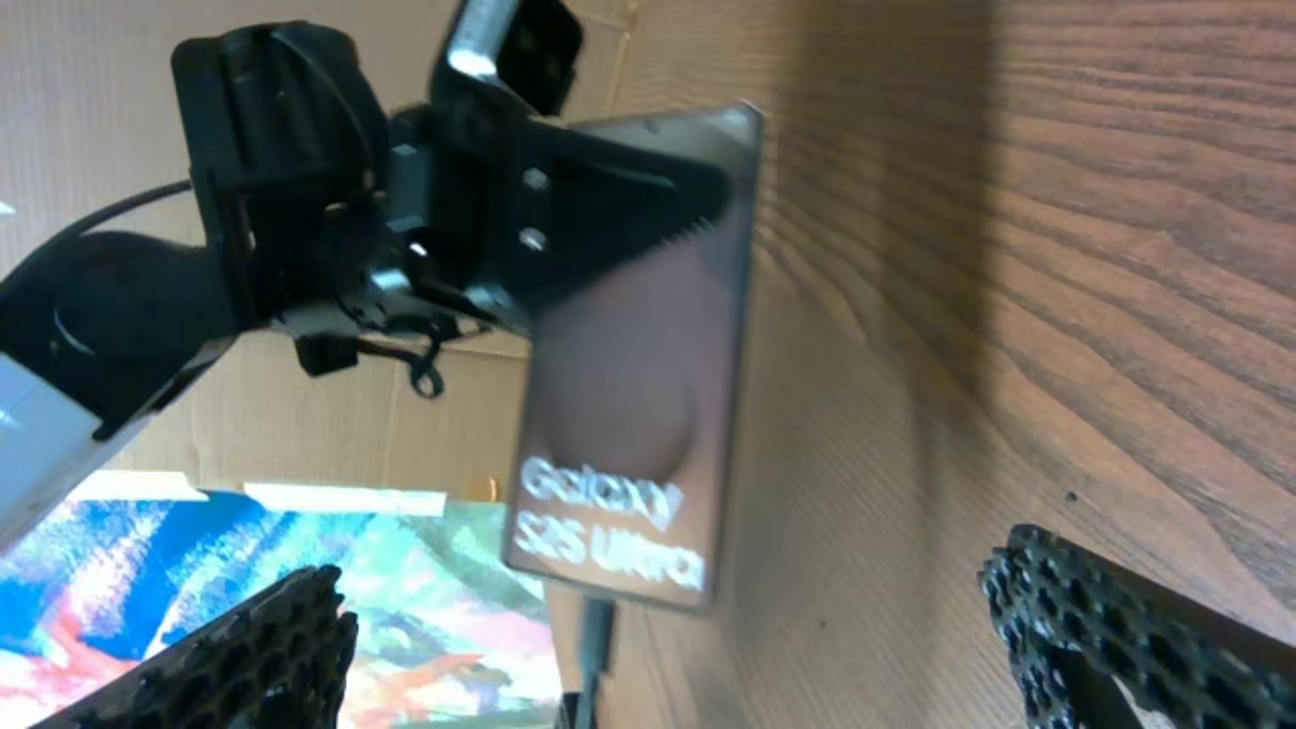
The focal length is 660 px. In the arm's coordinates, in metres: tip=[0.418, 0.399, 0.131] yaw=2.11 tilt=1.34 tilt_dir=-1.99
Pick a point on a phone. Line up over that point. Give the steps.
Phone: pixel (636, 353)
Going straight down, the gripper lands at: (1231, 644)
Gap right in the image ~ -0.081 m
Gap up in the image ~ 0.090 m
Image right, in the arm's axes = (cos(yaw), sin(yaw)) = (cos(2.11), sin(2.11)) = (-0.513, 0.858)
Image up, in the arm's axes = (-sin(yaw), cos(yaw)) = (-0.858, -0.513)
Move = gap right * image right + gap up * image up = -0.081 * (-0.513, 0.858) + 0.090 * (-0.858, -0.513) = (-0.036, -0.116) m
Target = tip + move = (0.418, 0.399) + (-0.036, -0.116) = (0.382, 0.283) m
Distance to move = sqrt((-0.036)**2 + (-0.116)**2) = 0.121 m
Lined up to begin with (within 0.02 m)? 0.121 >= 0.02, so no
